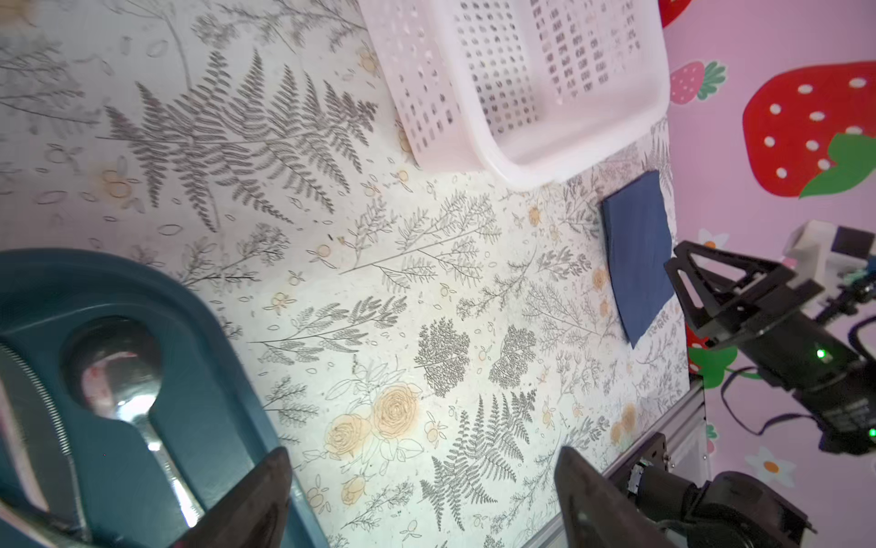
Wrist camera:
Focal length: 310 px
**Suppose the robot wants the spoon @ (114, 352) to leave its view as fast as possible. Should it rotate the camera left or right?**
right

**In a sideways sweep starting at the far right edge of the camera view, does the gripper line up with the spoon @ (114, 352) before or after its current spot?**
after

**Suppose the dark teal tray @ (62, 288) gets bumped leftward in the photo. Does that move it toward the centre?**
no

